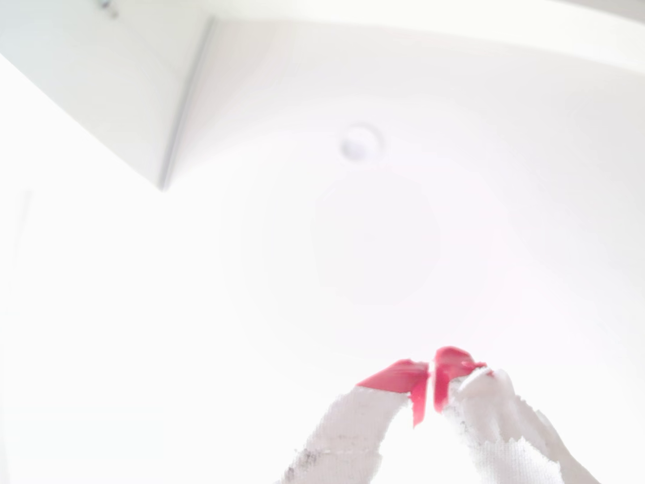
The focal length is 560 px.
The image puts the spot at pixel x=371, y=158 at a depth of 30.4 centimetres.
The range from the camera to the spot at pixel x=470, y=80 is 30.5 centimetres.
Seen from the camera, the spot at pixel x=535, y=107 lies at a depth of 29.8 centimetres.
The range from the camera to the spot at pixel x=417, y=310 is 28.9 centimetres.
